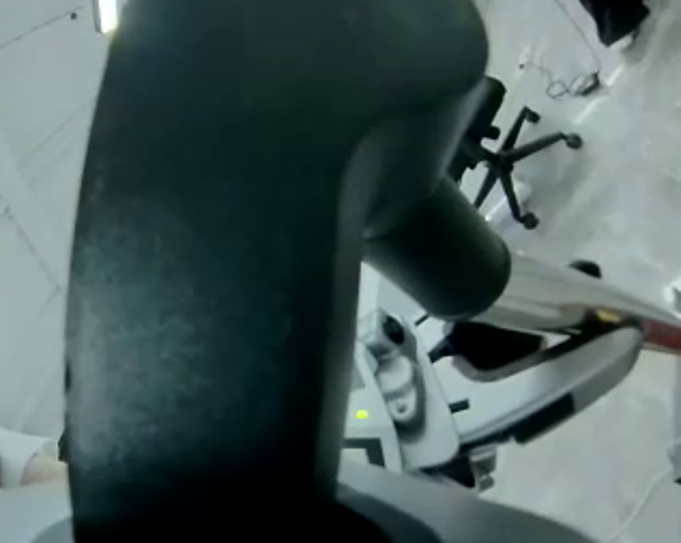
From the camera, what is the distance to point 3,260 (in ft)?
5.13

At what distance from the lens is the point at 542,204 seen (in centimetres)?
134.4

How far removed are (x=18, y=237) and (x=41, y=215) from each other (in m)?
0.34

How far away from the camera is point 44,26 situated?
121.0 centimetres

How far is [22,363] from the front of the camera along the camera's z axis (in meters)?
2.04

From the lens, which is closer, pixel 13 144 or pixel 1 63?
pixel 1 63

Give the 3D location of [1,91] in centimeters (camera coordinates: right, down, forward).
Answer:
(-189.7, -114.7, 109.9)

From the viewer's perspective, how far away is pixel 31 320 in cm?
207.0

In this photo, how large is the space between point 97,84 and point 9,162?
4.019 feet

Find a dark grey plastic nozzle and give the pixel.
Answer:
[245, 159]

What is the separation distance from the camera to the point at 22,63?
117.5 cm

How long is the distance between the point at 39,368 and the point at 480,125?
4.13 m

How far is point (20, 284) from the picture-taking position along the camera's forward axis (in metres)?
1.83

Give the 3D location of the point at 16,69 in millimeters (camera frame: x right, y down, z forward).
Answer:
(-1845, -1307, 1148)

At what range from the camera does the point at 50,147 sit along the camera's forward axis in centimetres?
174.0

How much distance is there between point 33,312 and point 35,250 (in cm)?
67.5
